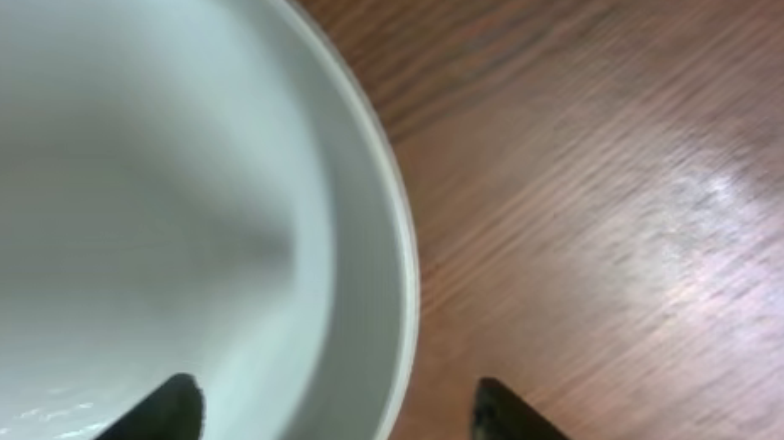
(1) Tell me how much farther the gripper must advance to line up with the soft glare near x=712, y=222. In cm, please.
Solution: 6
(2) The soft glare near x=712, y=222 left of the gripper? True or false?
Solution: False.
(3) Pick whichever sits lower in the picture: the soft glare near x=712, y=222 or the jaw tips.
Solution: The jaw tips.
